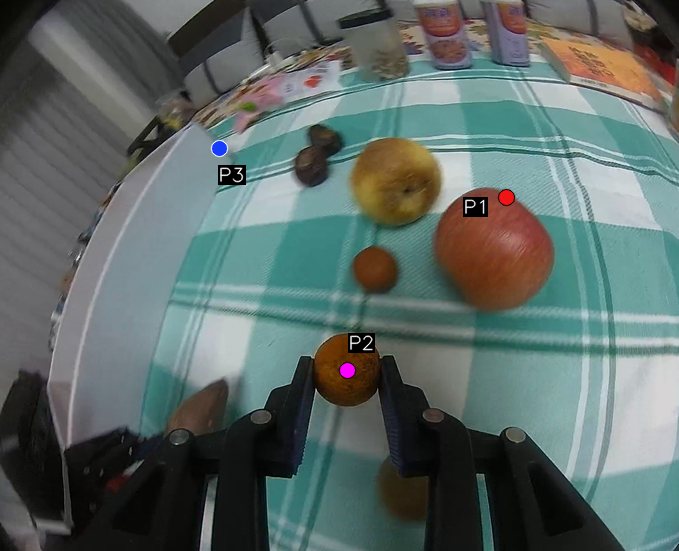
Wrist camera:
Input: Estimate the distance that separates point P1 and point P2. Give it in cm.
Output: about 11.2 cm
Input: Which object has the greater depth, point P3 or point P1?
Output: point P3
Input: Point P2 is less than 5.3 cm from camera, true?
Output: no
